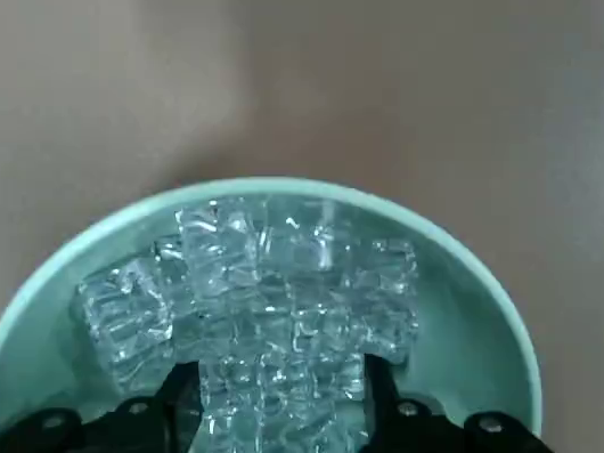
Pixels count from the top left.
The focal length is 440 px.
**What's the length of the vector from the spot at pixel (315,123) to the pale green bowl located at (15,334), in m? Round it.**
0.10 meters

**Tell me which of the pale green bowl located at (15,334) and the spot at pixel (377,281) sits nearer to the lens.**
the pale green bowl located at (15,334)

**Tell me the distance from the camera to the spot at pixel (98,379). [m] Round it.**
0.13 meters

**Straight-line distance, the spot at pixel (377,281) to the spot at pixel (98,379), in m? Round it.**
0.09 meters

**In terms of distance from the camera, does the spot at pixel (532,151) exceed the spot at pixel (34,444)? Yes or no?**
yes

